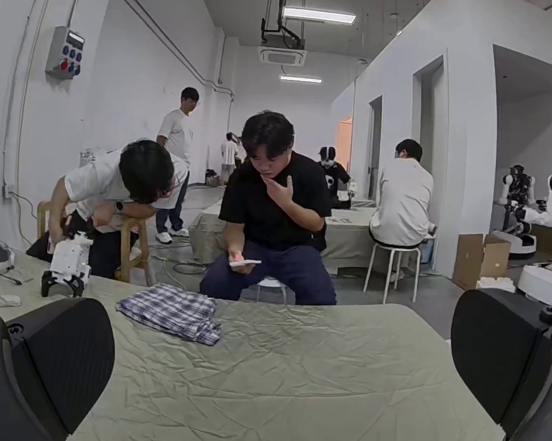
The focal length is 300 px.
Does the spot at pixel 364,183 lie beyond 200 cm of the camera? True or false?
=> true
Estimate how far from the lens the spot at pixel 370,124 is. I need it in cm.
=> about 539.7 cm
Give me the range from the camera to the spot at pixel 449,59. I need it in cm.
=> about 244.0 cm
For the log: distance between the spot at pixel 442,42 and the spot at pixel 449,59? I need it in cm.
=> about 28.8 cm
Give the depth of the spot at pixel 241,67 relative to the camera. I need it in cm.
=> about 869.0 cm
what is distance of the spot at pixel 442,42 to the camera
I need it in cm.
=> about 252.2 cm
